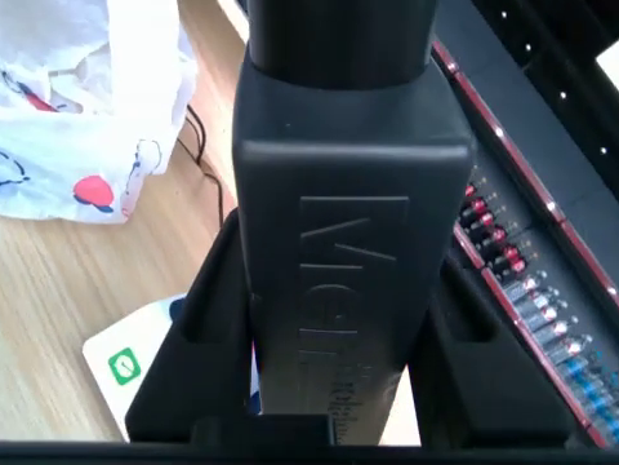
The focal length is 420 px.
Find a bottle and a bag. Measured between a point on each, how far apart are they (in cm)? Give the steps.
Bottle: at (571, 346), depth ~ 169.3 cm
Bag: at (35, 118), depth ~ 27.9 cm
Difference in the image plane ~ 139.7 cm
Depth difference = 169.3 - 27.9 = 141.4 cm
Straight-line distance = sqrt(difference in the image plane**2 + depth difference**2) = sqrt(139.7**2 + 141.4**2) = 198.8 cm
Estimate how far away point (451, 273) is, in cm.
9.6
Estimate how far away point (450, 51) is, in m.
2.222
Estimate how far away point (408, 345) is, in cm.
8.6
